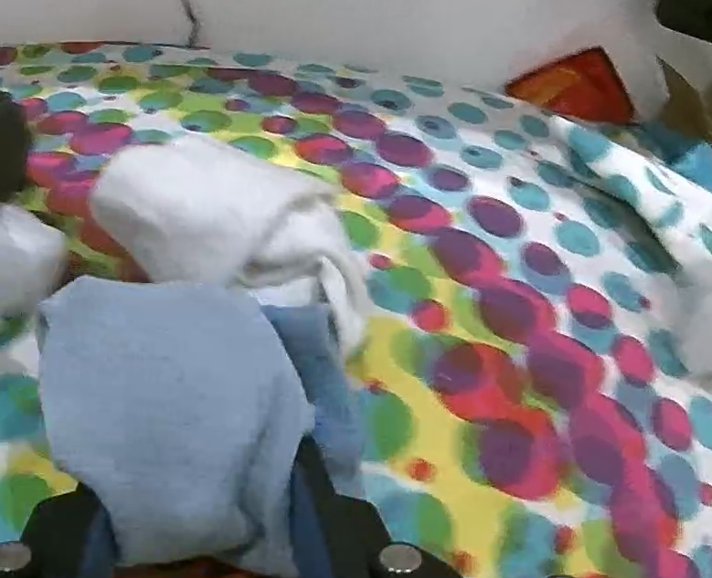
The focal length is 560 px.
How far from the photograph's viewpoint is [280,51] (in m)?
0.334

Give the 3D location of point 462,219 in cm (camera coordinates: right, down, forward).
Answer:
(4.6, -2.9, 23.7)

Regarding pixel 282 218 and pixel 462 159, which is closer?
pixel 282 218

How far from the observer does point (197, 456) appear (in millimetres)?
96

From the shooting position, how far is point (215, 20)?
0.318 metres

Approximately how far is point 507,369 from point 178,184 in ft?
0.390

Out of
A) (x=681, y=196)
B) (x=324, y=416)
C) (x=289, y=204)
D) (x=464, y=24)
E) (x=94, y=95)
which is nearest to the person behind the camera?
(x=324, y=416)

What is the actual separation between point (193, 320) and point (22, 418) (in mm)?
72

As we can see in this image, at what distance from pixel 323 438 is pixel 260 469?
0.76 inches

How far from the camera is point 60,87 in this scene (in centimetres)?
27.5

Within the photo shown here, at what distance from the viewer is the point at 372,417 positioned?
6.30 inches

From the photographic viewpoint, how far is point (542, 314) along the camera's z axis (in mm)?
205

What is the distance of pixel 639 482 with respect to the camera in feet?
0.522

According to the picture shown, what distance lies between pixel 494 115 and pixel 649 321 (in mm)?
161

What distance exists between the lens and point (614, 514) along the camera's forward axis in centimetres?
15.0

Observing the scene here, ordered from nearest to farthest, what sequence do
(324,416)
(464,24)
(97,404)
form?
(97,404)
(324,416)
(464,24)

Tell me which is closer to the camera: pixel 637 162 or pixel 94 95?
pixel 637 162

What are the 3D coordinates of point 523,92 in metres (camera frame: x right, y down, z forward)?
(0.116, -0.126, 0.345)

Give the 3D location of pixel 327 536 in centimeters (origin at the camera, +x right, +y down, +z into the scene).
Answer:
(-0.3, 3.9, 8.2)

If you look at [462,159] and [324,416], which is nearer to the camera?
[324,416]

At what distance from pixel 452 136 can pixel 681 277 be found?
0.141m

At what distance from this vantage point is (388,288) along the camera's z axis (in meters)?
0.200

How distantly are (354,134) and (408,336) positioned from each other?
0.129 metres
